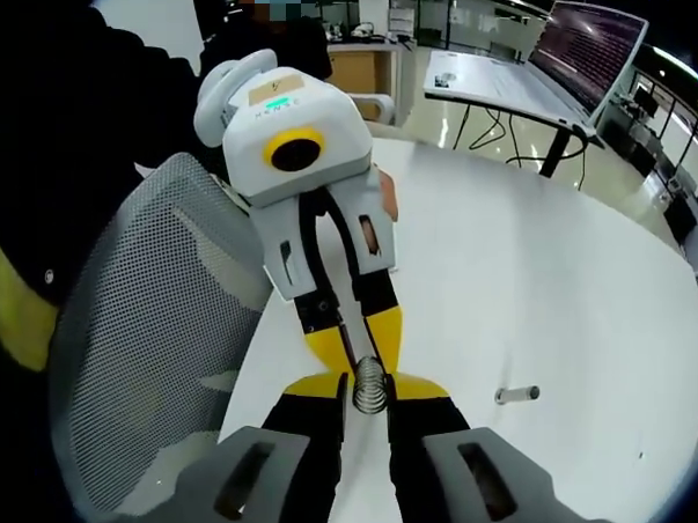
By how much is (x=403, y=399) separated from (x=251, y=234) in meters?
0.227

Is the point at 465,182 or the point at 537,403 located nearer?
the point at 537,403

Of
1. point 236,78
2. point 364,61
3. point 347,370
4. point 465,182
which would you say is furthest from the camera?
point 364,61

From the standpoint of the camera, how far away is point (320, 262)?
5.96 inches

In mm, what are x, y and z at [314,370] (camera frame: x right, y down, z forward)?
(-33, 102, 212)

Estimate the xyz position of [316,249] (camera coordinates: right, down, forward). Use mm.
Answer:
(-21, -8, 154)

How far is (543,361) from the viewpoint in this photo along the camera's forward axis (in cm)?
18.2

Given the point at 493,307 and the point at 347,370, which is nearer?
the point at 347,370

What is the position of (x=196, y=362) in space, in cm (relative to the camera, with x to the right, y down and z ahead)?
(-16.1, 10.4, 20.3)

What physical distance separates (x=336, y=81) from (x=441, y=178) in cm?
183.3

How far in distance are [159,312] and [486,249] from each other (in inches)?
14.09

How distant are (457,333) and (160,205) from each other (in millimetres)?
303

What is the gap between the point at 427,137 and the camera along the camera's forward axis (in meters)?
1.766

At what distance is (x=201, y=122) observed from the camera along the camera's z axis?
0.089 meters

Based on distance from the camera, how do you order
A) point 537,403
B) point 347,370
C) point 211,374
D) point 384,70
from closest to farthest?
point 347,370, point 537,403, point 211,374, point 384,70

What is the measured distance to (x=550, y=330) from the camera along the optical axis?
19.8 centimetres

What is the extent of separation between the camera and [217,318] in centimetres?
22.8

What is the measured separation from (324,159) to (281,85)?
0.141 ft

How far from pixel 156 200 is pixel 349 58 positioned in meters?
1.927

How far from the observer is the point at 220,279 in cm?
22.9

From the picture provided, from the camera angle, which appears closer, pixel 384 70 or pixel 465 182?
pixel 465 182

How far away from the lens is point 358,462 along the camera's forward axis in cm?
16.1

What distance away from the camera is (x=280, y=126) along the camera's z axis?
0.274ft
